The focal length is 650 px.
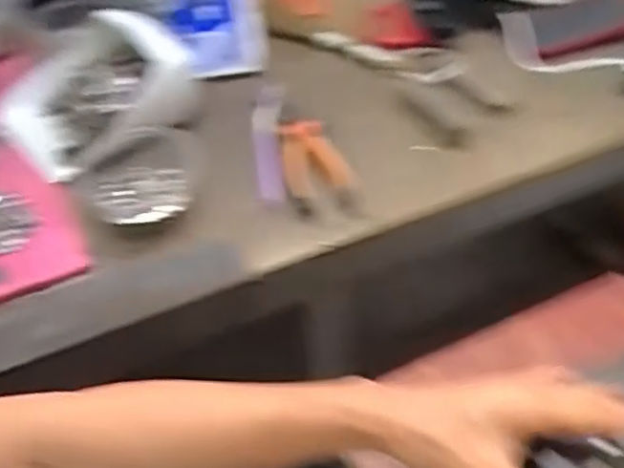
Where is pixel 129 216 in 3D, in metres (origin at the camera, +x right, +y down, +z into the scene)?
(-0.162, -0.016, 0.577)

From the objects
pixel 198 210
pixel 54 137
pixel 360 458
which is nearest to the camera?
pixel 360 458

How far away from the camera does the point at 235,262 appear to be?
0.552m

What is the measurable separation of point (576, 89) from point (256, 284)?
416 millimetres

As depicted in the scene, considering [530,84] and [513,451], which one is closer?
[513,451]

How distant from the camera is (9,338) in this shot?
505mm

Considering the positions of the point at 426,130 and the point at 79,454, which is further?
the point at 426,130

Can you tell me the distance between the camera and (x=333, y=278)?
2.014 ft

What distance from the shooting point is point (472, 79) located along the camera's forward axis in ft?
2.279

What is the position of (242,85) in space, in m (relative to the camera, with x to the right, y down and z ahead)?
(-0.078, -0.167, 0.731)

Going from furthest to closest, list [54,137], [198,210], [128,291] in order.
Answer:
[54,137]
[198,210]
[128,291]

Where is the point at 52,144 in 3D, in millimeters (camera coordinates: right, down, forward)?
(-257, -88, 644)

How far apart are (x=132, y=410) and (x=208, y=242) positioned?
0.683ft

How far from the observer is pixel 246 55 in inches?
28.50

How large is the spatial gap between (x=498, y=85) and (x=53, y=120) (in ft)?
1.530

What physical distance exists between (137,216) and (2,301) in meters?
0.128

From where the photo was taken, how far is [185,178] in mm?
605

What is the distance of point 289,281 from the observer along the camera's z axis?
1.879ft

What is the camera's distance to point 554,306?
22.37 inches

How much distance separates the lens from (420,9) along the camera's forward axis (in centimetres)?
81.5

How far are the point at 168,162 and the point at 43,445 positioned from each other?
30.7 centimetres

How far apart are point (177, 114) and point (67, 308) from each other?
0.234 m

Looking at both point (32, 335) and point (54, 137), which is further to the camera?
point (54, 137)
